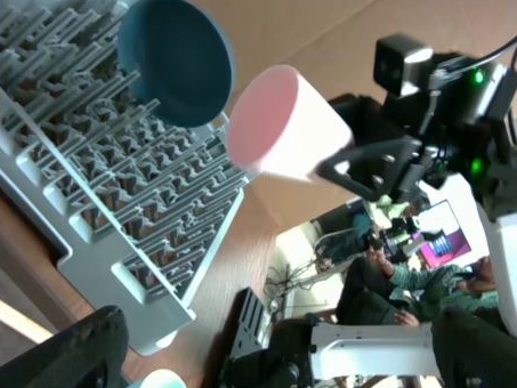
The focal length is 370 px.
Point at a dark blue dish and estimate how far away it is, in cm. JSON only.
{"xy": [174, 46], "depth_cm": 58.9}
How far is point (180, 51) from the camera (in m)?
0.59
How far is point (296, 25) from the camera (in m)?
0.89
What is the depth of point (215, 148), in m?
0.82
